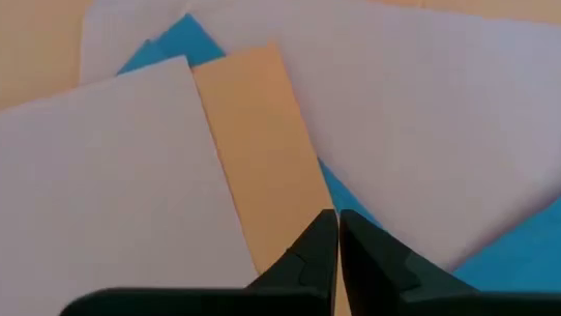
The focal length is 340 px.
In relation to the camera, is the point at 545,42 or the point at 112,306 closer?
the point at 112,306

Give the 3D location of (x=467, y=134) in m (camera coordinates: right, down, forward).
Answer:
(0.092, -0.012, 0.159)

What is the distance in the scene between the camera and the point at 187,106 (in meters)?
0.160

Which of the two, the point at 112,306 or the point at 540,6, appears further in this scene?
the point at 540,6

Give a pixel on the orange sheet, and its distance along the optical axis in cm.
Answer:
(259, 137), 15.8 cm

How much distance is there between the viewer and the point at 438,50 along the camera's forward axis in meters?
0.165

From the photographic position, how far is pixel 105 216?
15.3 cm

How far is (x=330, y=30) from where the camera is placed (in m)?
0.166

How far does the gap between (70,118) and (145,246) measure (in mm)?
68

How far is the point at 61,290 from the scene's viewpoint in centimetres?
14.9

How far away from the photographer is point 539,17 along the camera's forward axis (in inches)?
6.58

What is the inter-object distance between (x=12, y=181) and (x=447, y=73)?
209mm

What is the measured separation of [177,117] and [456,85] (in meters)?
0.136

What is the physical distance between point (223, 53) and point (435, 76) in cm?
10.5

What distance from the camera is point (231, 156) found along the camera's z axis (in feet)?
0.514

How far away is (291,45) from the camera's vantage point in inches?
6.50

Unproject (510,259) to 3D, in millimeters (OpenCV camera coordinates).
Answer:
(109, 48, 148)
